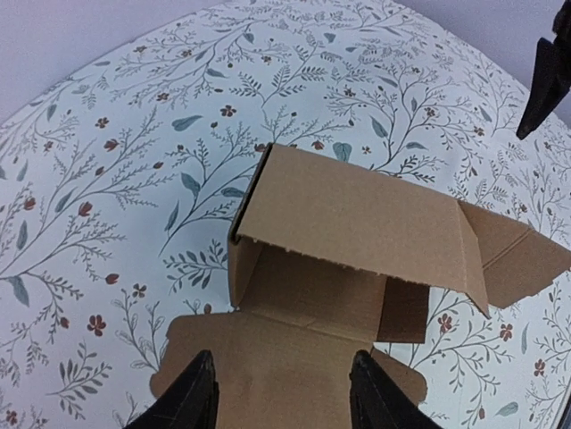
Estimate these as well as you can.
**Question:** I need to know: is the point at (253, 139) nearer the camera than the point at (311, 315) is? (Y/N)
**Answer:** N

**Question:** Estimate the camera's range to the point at (310, 198).
**Answer:** 0.135 metres

**Question:** Work out how far the point at (431, 122) is from the camera's viewpoint.
**Answer:** 0.326 metres

**Question:** How far does the camera sit from the point at (499, 380)?
**Answer:** 0.191 metres

**Question:** How much distance separates the camera from the point at (159, 321)?
**Answer:** 0.200 metres

